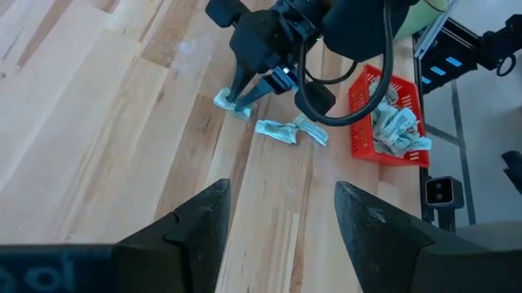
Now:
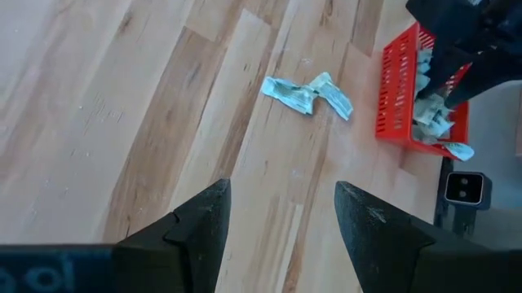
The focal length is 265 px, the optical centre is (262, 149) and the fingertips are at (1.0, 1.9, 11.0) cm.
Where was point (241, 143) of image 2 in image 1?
[244, 168]
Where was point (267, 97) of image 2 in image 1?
[260, 134]
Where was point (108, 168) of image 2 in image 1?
[153, 191]
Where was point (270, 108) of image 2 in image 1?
[263, 142]
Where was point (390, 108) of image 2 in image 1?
[358, 132]
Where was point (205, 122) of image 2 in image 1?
[217, 155]
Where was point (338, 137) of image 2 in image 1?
[320, 159]
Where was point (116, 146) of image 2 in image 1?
[157, 175]
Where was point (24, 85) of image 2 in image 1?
[102, 140]
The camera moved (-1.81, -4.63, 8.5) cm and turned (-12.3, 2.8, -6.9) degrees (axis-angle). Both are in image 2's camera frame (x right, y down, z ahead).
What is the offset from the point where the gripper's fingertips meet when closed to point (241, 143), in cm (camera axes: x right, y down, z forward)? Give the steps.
In image 1: (244, 168)
Lens distortion: small
With the camera's turn undone = (244, 168) rotated by (12.3, -2.8, 6.9) degrees = (232, 108)
Disparity in y = 108 − 143 = -35 px
Pixels from centre = 108 − 149 = -41 px
Depth = (focal length × move down − pixels from centre × move ahead) ÷ disparity = (265 × (-4.63) − (-41) × 8.5) ÷ (-35) = (-1226.95 − (-348.5)) ÷ (-35) = -878.45 ÷ (-35) = 25.1 cm
Right of the camera = (x − centre x) × depth ÷ focal length = (241 − 262) × 25.1 ÷ 265 = -2.0 cm
Down from the camera = (y − centre y) × depth ÷ focal length = (143 − 149) × 25.1 ÷ 265 = -0.6 cm
Offset = (right, down, depth) − fingertips = (-2.0, -0.6, 25.1) − (1.0, 1.9, 11.0) = (-3.0, -2.5, 14.1) cm
Between the fingers? no
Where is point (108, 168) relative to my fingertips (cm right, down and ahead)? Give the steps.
In image 1: (153, 191)
Lens distortion: small
With the camera's turn undone = (153, 191) rotated by (12.3, -2.8, 6.9) degrees = (137, 120)
Disparity in y = 120 − 168 = -48 px
Pixels from centre = 120 − 149 = -29 px
Depth = (focal length × move down − pixels from centre × move ahead) ÷ disparity = (265 × (-4.63) − (-29) × 8.5) ÷ (-48) = (-1226.95 − (-246.5)) ÷ (-48) = -980.45 ÷ (-48) = 20.4 cm
Right of the camera ≈ -12.0 cm
Down from the camera ≈ 1.6 cm
Offset = (right, down, depth) − fingertips = (-12.0, 1.6, 20.4) − (1.0, 1.9, 11.0) = (-13.0, -0.3, 9.4) cm
Between the fingers? no
